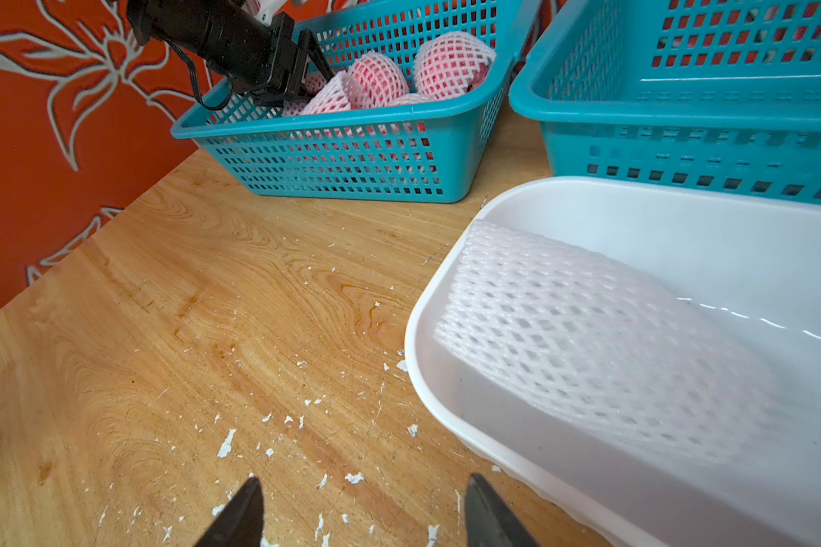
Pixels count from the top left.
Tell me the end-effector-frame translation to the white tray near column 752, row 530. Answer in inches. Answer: 6.4 to the right / 2.4 down / 1.1 forward
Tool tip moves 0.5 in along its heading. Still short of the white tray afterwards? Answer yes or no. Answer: Yes
